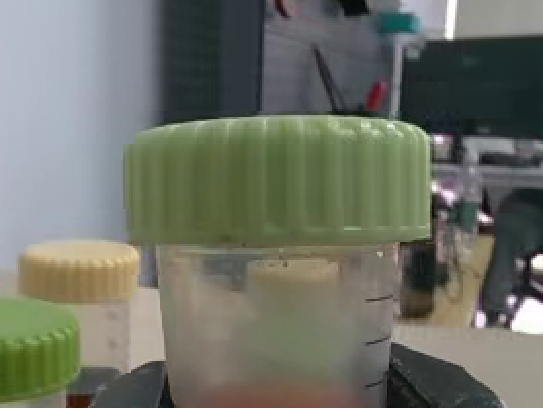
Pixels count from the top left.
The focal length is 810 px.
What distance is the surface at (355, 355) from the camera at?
82 mm
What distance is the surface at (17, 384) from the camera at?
147 mm
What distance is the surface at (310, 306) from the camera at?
79 mm
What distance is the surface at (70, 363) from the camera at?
155 mm
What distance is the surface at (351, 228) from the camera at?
77 mm
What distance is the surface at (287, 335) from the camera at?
79 mm
